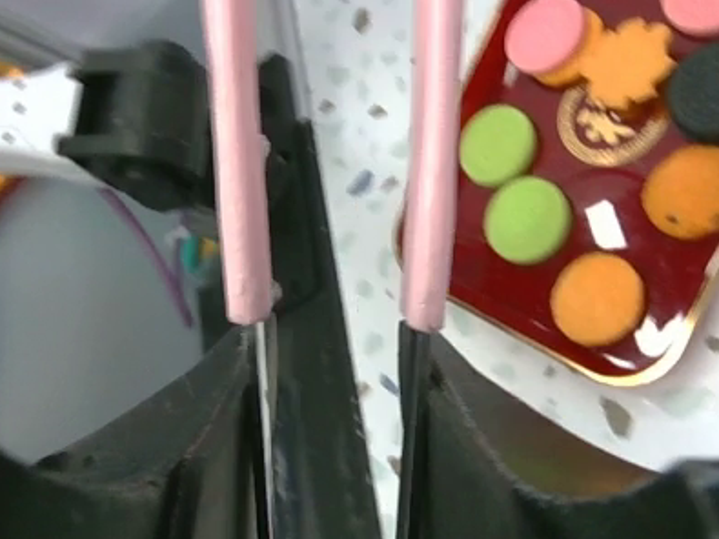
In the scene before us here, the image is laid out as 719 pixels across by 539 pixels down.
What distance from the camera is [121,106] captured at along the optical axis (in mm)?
387

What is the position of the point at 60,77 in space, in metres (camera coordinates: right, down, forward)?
(-0.170, -0.110, 0.399)

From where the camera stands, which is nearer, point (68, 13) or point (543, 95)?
point (543, 95)

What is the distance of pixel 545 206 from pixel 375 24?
201 millimetres

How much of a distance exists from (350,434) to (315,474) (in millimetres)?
34

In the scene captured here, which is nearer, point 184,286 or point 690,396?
point 690,396

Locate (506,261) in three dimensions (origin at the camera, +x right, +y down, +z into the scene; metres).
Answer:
(0.077, -0.005, 0.376)

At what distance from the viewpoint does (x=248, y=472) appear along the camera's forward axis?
0.10 meters

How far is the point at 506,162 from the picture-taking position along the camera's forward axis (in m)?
0.38

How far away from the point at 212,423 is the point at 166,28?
652 millimetres

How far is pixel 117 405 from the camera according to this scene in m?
0.57

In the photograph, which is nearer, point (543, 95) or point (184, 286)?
point (543, 95)

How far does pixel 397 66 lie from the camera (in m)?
0.46

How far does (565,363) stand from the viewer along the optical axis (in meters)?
0.33

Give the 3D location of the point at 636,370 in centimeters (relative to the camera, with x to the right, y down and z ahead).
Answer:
(12.2, 4.4, 31.9)

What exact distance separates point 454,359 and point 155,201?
0.34m

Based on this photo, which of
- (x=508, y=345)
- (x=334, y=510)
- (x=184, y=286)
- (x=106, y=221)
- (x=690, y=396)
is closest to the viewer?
(x=690, y=396)

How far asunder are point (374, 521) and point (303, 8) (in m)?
0.37

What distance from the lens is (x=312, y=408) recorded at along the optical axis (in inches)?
17.21

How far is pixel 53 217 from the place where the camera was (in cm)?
71.5

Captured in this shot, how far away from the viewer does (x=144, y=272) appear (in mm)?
587

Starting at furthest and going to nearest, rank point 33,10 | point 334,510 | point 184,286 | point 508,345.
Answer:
1. point 33,10
2. point 184,286
3. point 334,510
4. point 508,345

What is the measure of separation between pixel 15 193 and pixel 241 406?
2.595ft
